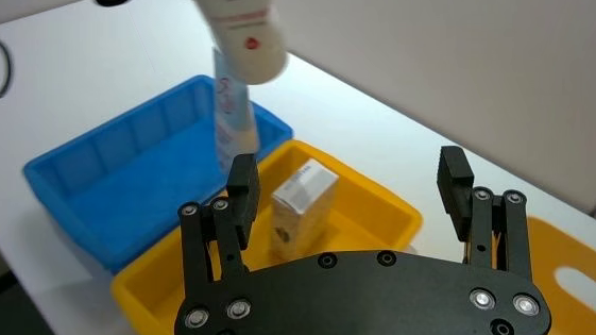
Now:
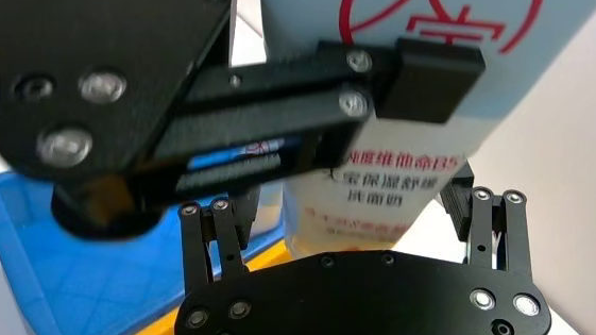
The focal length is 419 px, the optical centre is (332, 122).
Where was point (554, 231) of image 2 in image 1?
[486, 110]
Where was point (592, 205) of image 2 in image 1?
[506, 78]
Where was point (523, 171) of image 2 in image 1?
[450, 68]
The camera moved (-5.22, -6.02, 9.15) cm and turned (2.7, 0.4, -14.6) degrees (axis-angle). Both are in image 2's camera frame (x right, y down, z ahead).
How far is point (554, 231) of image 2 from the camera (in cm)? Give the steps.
Match in image 1: (486, 110)
Lens distortion: small
Without the rotation = (486, 110) rotated by (-2.7, -0.4, 14.6) degrees = (479, 168)
Disparity in x = 479 - 554 = -75 px
Pixels from centre = 479 - 332 = 147 px
Depth = (focal length * move right - pixels from centre * move ahead) / disparity = (419 * (-5.22) - 147 * 9.15) / (-75) = (-2187.18 - 1345.05) / (-75) = -3532.23 / (-75) = 47.1 cm
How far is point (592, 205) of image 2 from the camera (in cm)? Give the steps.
Match in image 1: (506, 78)
Lens distortion: small
Without the rotation = (506, 78) rotated by (-2.7, -0.4, 14.6) degrees = (505, 142)
Disparity in x = 505 - 592 = -87 px
Pixels from centre = 505 - 332 = 173 px
Depth = (focal length * move right - pixels from centre * move ahead) / disparity = (419 * (-5.22) - 173 * 9.15) / (-87) = (-2187.18 - 1582.95) / (-87) = -3770.13 / (-87) = 43.3 cm
